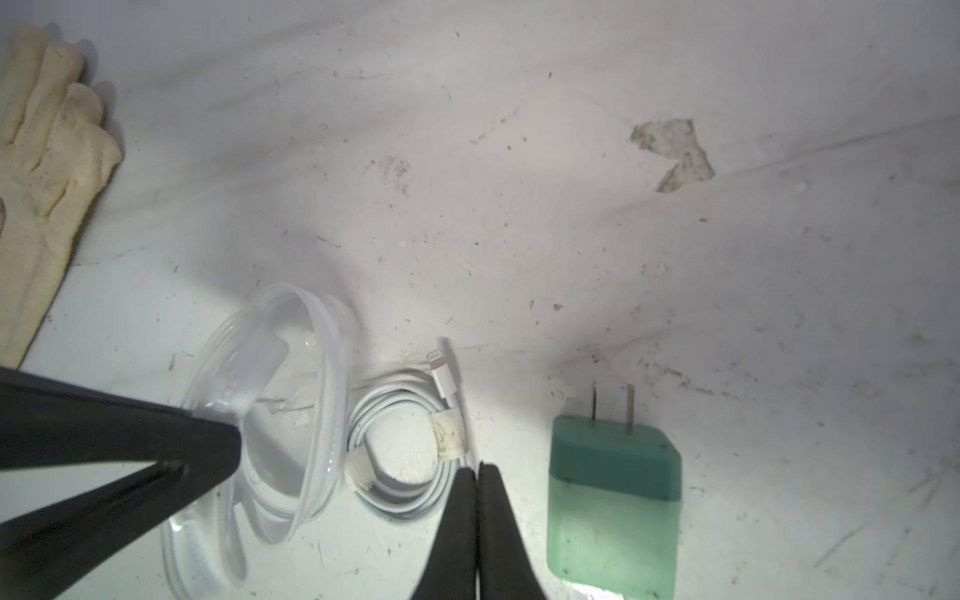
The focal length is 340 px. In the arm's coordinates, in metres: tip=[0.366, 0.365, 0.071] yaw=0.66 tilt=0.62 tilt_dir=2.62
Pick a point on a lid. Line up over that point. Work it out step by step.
Lid: pixel (291, 438)
Going straight down, the gripper lands at: (507, 432)
Offset right in the picture ≈ -0.113 m
Offset up in the picture ≈ -0.011 m
Picture right, in the arm's axes = (cos(yaw), sin(yaw)) = (cos(0.66), sin(0.66)) = (0.790, 0.613)
Picture up, in the arm's axes = (-sin(yaw), cos(yaw)) = (-0.613, 0.790)
Move = offset right × picture right + offset up × picture up = -0.113 × (0.790, 0.613) + (-0.011) × (-0.613, 0.790) = (-0.083, -0.078) m
New position = tip + move = (0.366, 0.365) + (-0.083, -0.078) = (0.283, 0.287) m
Length of the move = √((-0.083)² + (-0.078)²) = 0.114 m
Already lined up (within 0.02 m)? 0.114 ≥ 0.02, so no
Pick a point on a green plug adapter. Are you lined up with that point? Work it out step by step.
Green plug adapter: pixel (615, 463)
Going straight down, the gripper lands at: (507, 432)
Offset right in the picture ≈ 0.040 m
Offset up in the picture ≈ 0.001 m
Picture right, in the arm's axes = (cos(yaw), sin(yaw)) = (cos(0.66), sin(0.66)) = (0.790, 0.613)
Picture up, in the arm's axes = (-sin(yaw), cos(yaw)) = (-0.613, 0.790)
Move = offset right × picture right + offset up × picture up = 0.040 × (0.790, 0.613) + 0.001 × (-0.613, 0.790) = (0.031, 0.025) m
New position = tip + move = (0.366, 0.365) + (0.031, 0.025) = (0.397, 0.390) m
Length of the move = √(0.031² + 0.025²) = 0.040 m
Lined up (within 0.02 m)? 0.040 ≥ 0.02, so no
